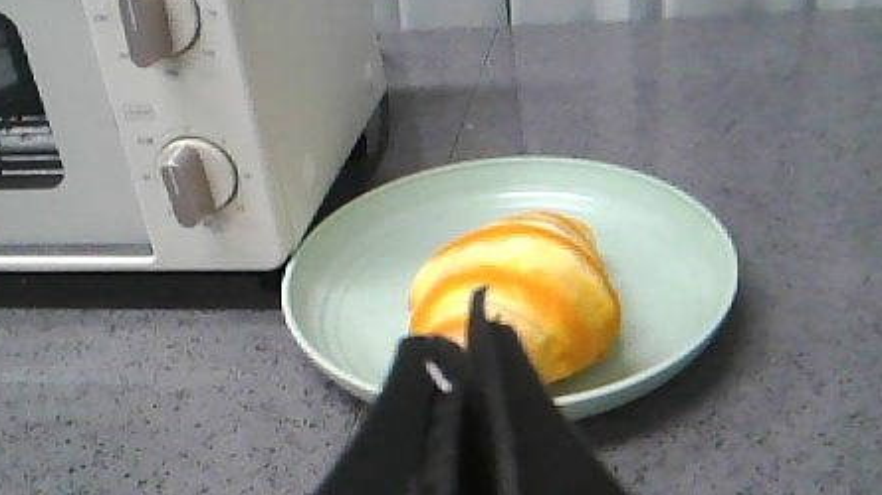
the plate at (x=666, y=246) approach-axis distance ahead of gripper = 12.2 in
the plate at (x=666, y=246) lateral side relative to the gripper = right
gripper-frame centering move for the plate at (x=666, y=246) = right: 3.9 in, down: 5.3 in
